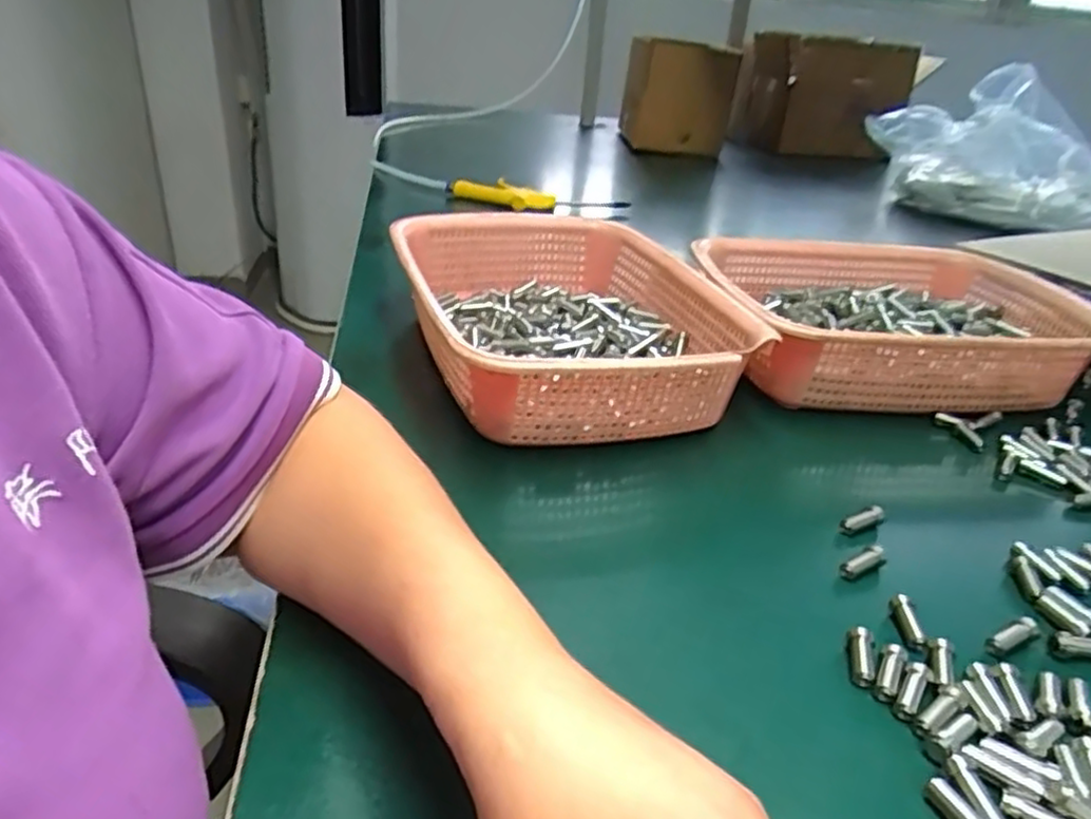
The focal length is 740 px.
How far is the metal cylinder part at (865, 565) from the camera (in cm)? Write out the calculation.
Edge pixels: (841, 577), (884, 549)
Physical span: about 2.6 cm
Apparent span = sqrt((884 - 841)^2 + (577 - 549)^2) = 51 px
Depth = focal length * physical span / apparent span = 740 * 2.6 / 51 = 37.7 cm
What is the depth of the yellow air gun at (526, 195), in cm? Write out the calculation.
Edge pixels: (458, 180), (625, 209)
Physical span: about 22.3 cm
Apparent span = sqrt((625 - 458)^2 + (209 - 180)^2) = 169 px
Depth = focal length * physical span / apparent span = 740 * 22.3 / 169 = 97.6 cm
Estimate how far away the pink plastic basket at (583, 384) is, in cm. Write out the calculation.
Edge pixels: (421, 332), (777, 335)
Physical span: about 26.4 cm
Apparent span = sqrt((777 - 421)^2 + (335 - 332)^2) = 356 px
Depth = focal length * physical span / apparent span = 740 * 26.4 / 356 = 54.9 cm
